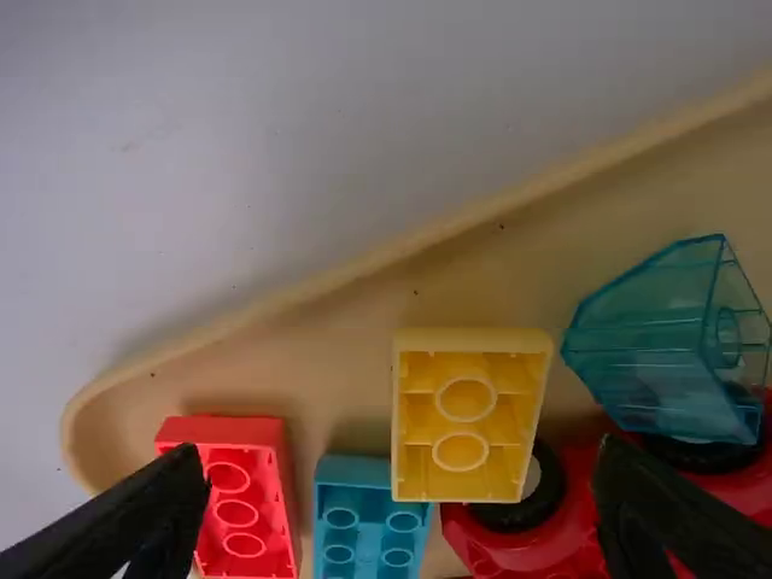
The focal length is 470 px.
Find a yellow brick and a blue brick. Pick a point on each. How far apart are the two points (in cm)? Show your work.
Yellow brick: at (471, 416), depth ~ 10.5 cm
Blue brick: at (368, 520), depth ~ 12.8 cm
Offset across the image ~ 4.2 cm
Depth offset = 12.8 - 10.5 = 2.3 cm
Straight-line distance = sqrt(offset across the image**2 + depth offset**2) = sqrt(4.2**2 + 2.3**2) = 4.8 cm
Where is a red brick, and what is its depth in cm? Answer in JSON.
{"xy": [243, 495], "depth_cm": 13.6}
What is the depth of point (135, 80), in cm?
9.2
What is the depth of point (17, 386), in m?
0.132
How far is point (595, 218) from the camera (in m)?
0.106
